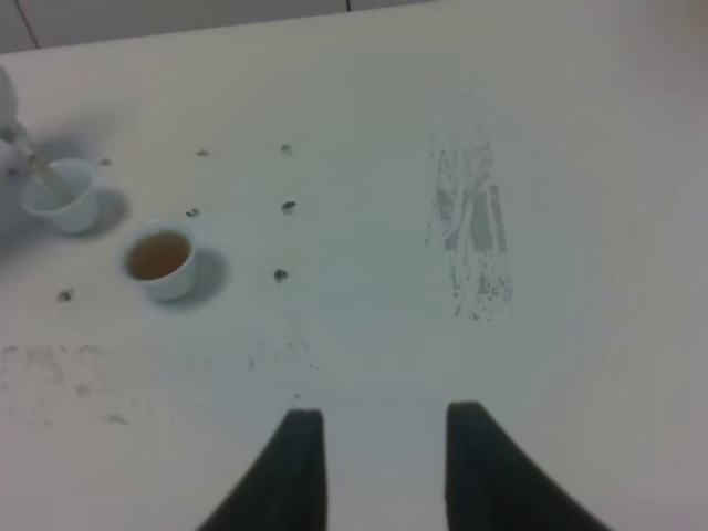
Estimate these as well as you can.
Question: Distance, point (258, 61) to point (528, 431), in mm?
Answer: 446

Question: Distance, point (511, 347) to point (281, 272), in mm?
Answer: 169

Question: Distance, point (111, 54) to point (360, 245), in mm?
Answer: 389

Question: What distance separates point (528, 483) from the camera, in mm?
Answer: 88

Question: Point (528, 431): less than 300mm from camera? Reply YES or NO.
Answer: NO.

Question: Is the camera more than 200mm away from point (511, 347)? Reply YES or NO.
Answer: YES.

